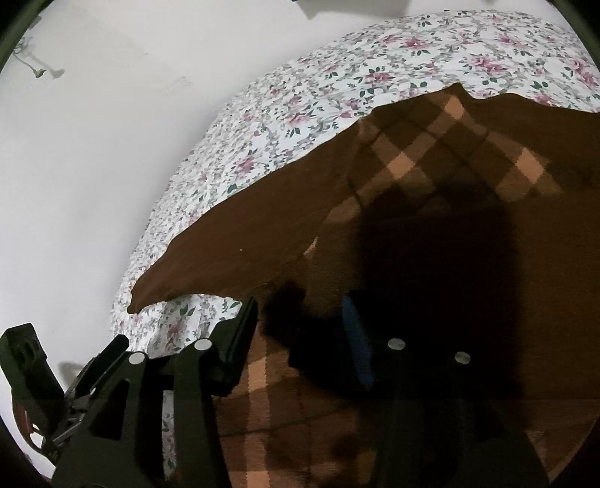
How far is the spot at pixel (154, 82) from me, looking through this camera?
Maybe 63.7cm.
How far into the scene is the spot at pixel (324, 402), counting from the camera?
Close to 9.6cm.
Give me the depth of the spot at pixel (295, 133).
It's about 26.6cm away.
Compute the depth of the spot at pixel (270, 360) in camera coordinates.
The camera is 12.8cm from the spot at pixel (270, 360).
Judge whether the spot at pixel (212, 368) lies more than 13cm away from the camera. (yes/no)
no
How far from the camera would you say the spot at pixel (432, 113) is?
I'd say 13.8cm.
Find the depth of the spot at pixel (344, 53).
It's 32.4cm away.
